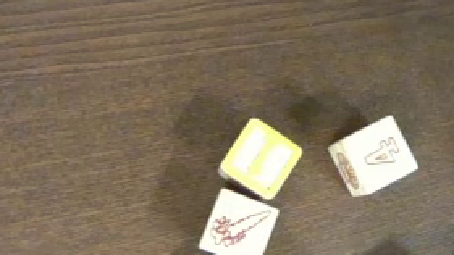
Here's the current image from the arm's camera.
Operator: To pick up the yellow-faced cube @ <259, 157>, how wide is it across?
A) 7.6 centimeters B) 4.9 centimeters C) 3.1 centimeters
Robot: C)
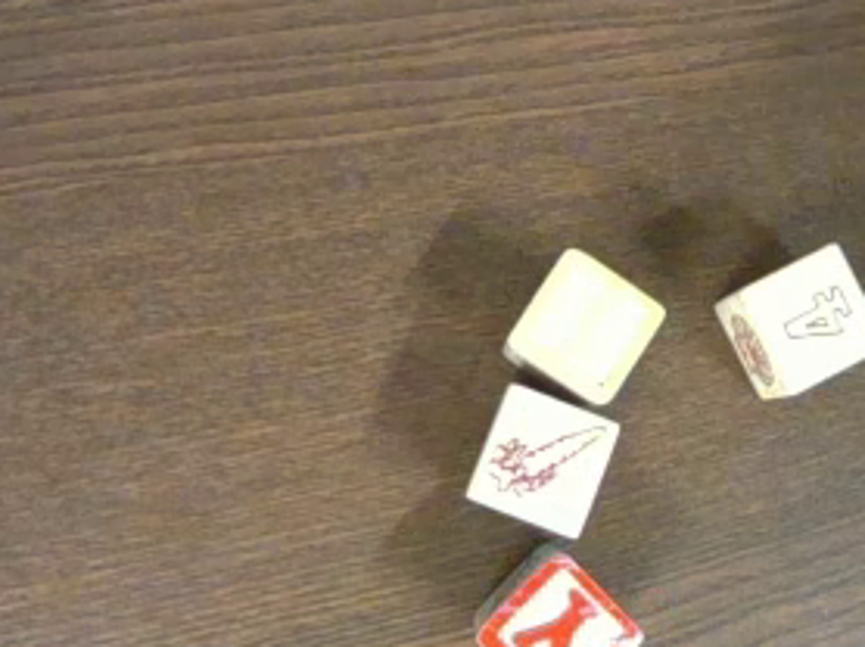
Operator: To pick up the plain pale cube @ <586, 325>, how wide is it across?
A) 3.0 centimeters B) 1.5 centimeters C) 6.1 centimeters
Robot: A)
